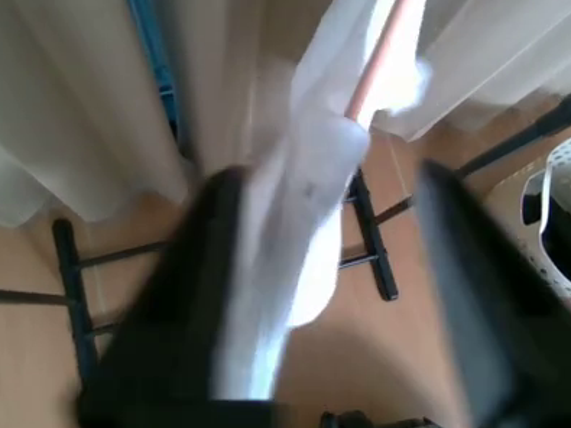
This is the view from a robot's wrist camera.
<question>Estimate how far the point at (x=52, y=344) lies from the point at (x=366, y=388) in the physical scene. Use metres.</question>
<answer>about 0.767 metres</answer>
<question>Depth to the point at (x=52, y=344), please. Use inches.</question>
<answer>about 43.9 inches</answer>
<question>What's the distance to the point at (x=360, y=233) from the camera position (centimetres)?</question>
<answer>about 127.3 centimetres</answer>
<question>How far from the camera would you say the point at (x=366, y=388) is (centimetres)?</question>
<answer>about 118.6 centimetres</answer>
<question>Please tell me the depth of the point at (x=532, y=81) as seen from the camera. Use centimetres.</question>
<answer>about 100.7 centimetres</answer>
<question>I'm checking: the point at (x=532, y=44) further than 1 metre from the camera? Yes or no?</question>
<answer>no</answer>
